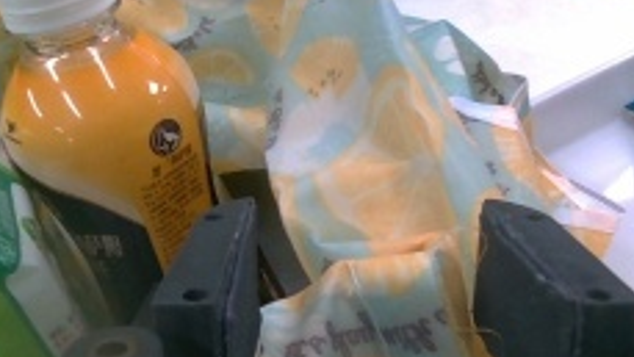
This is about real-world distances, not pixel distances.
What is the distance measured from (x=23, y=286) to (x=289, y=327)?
6.1cm

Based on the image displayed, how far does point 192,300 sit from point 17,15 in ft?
0.39

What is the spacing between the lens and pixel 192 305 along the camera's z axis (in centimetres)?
6.9

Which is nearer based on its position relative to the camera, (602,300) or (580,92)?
(602,300)

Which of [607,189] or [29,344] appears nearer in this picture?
[29,344]

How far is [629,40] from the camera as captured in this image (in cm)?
40.2

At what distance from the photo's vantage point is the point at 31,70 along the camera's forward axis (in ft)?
0.54

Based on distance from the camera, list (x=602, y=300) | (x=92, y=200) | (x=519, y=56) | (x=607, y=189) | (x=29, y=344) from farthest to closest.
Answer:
(x=519, y=56) → (x=607, y=189) → (x=92, y=200) → (x=29, y=344) → (x=602, y=300)

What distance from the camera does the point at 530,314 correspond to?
0.259 ft

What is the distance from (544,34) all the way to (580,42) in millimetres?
27

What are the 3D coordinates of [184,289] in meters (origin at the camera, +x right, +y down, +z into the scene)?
(-0.016, 0.013, 0.072)

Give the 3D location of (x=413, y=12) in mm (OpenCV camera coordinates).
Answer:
(79, -134, 496)

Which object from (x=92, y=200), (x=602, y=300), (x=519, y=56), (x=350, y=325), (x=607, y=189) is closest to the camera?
(x=602, y=300)

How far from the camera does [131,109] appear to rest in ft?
0.55

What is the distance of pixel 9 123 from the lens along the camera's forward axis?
0.17 metres

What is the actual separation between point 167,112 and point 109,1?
0.03 meters

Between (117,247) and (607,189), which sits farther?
(607,189)

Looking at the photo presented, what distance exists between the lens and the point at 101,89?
0.539ft

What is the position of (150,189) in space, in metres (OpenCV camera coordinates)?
(-0.049, 0.003, 0.178)

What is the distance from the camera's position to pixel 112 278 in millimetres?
197

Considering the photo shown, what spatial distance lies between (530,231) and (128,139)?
11.7 cm

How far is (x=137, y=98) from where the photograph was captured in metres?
0.17

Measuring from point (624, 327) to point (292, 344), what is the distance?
0.205 feet
